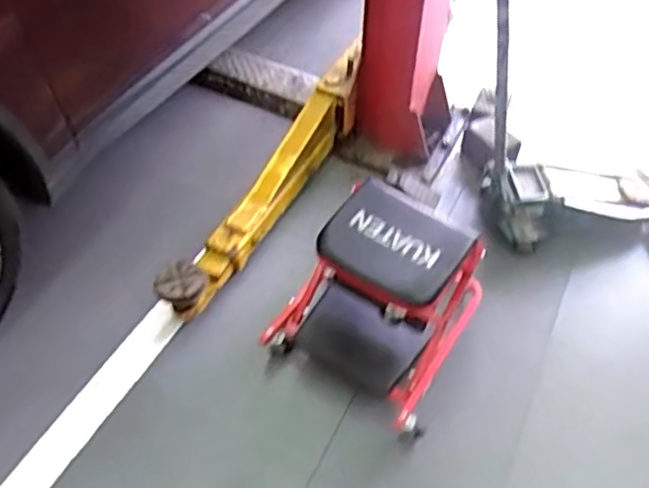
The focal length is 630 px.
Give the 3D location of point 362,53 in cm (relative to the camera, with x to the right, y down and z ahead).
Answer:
(12.7, -64.3, 209.3)

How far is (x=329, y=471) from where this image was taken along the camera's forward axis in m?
1.581

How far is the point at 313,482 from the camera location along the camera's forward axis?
5.165ft

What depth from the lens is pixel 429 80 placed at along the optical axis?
2103 millimetres

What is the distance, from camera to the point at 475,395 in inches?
65.11

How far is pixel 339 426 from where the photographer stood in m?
1.596

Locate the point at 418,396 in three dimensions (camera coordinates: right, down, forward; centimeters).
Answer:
(23.3, 37.2, 156.1)

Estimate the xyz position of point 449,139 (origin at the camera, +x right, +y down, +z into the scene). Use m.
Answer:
(0.453, -0.380, 2.244)

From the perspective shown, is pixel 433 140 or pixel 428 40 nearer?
pixel 428 40

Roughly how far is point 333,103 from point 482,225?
2.158 feet

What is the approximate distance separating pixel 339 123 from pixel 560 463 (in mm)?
1265

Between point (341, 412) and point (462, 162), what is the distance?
40.37 inches

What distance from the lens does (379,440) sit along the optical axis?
156.3 cm

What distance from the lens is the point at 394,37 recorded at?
200.4 centimetres

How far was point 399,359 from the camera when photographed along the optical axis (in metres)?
1.589

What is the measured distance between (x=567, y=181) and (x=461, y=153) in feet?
1.353

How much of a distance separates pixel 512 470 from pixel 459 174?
100.1cm

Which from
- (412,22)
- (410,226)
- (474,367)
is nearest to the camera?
(410,226)

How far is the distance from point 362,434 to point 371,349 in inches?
8.08

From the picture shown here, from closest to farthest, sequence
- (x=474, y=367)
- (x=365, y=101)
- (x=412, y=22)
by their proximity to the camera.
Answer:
(x=474, y=367) → (x=412, y=22) → (x=365, y=101)

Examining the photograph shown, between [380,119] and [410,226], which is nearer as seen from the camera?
[410,226]

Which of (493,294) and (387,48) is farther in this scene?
(387,48)

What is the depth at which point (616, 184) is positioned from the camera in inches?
78.53
